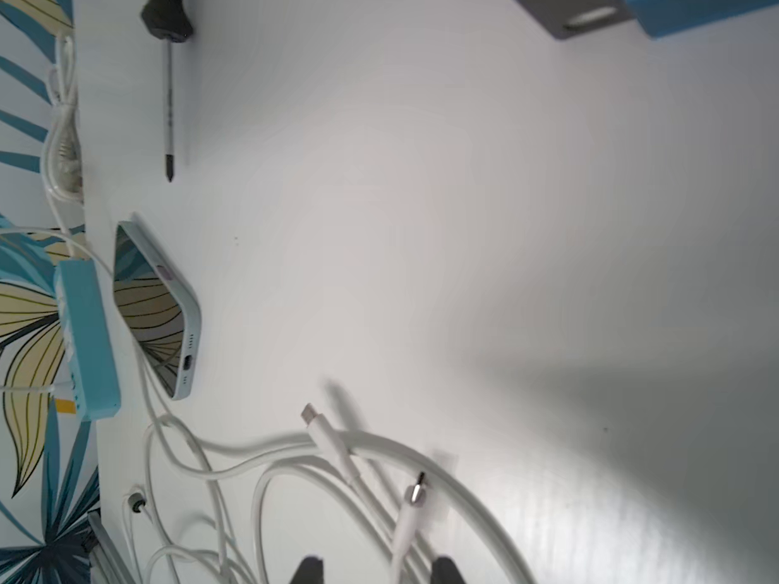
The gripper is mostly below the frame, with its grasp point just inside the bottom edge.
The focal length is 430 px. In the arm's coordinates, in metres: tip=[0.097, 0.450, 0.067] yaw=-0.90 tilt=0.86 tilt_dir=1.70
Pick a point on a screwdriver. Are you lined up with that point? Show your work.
Screwdriver: pixel (163, 14)
Where the gripper would land if lowered straight down: (500, 501)
Offset right in the picture ≈ -0.199 m
Offset up in the picture ≈ 0.210 m
Picture right, in the arm's axes = (cos(yaw), sin(yaw)) = (cos(-0.90), sin(-0.90)) = (0.622, -0.783)
Picture up, in the arm's axes = (-sin(yaw), cos(yaw)) = (0.783, 0.622)
Move = offset right · picture right + offset up · picture up = -0.199 · (0.622, -0.783) + 0.210 · (0.783, 0.622) = (0.041, 0.286) m
Goal = tip + move = (0.097, 0.450) + (0.041, 0.286) = (0.138, 0.736) m
Length of the move = √(0.041² + 0.286²) = 0.289 m
Lined up (within 0.02 m)? 0.289 ≥ 0.02, so no
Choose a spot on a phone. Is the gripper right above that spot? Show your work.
Phone: pixel (158, 306)
Where the gripper would land if lowered straight down: (500, 501)
Offset right in the picture ≈ -0.258 m
Offset up in the picture ≈ 0.056 m
Picture right, in the arm's axes = (cos(yaw), sin(yaw)) = (cos(-0.90), sin(-0.90)) = (0.622, -0.783)
Picture up, in the arm's axes = (-sin(yaw), cos(yaw)) = (0.783, 0.622)
Move = offset right · picture right + offset up · picture up = -0.258 · (0.622, -0.783) + 0.056 · (0.783, 0.622) = (-0.117, 0.237) m
Goal = tip + move = (0.097, 0.450) + (-0.117, 0.237) = (-0.020, 0.687) m
Length of the move = √((-0.117)² + 0.237²) = 0.264 m
Lined up (within 0.02 m)? 0.264 ≥ 0.02, so no
